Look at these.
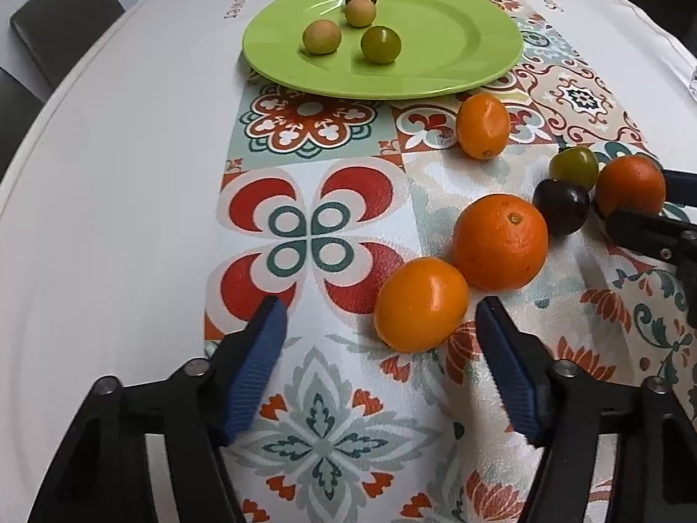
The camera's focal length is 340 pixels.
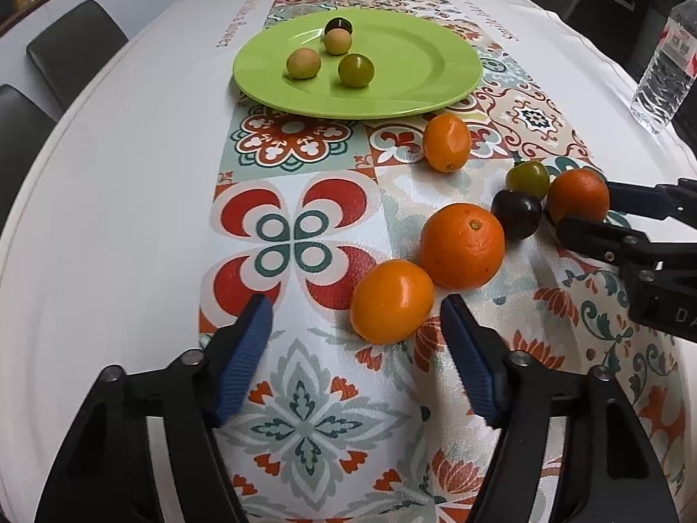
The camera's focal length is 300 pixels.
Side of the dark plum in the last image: right.
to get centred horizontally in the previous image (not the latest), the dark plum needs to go left.
